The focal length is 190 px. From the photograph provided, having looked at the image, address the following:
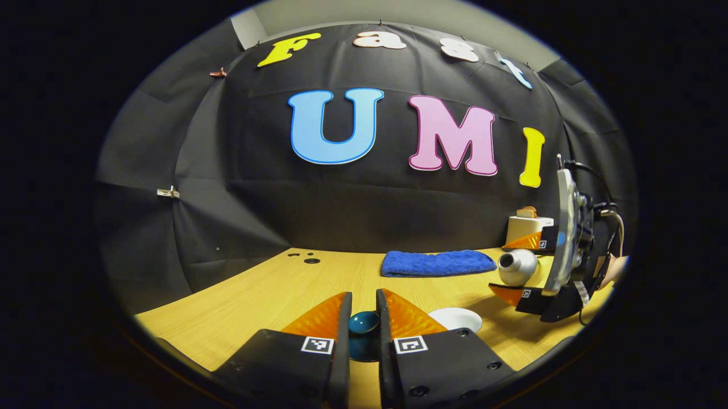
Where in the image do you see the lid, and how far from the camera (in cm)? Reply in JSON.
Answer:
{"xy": [364, 322], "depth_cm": 10.0}

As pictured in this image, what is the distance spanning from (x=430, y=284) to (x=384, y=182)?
14.91 inches

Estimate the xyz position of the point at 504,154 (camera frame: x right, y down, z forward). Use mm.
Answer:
(576, -242, 542)

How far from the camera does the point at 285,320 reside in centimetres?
21.1

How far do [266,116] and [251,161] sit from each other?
0.199 meters

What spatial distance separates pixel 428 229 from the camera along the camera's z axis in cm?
61.2

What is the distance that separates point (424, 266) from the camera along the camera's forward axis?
446 millimetres

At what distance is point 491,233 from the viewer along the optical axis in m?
0.609

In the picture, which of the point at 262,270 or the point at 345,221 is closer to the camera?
the point at 262,270

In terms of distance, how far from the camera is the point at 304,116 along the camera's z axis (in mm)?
521

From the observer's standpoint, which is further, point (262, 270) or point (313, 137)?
point (313, 137)

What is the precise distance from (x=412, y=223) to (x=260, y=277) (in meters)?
0.510

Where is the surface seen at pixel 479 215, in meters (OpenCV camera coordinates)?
(0.452, 0.039, 0.597)

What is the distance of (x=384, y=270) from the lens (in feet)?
1.465

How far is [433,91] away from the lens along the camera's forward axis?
20.43 inches

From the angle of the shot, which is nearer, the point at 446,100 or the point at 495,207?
the point at 446,100

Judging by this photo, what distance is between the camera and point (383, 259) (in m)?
0.586

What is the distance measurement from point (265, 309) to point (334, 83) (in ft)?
2.537
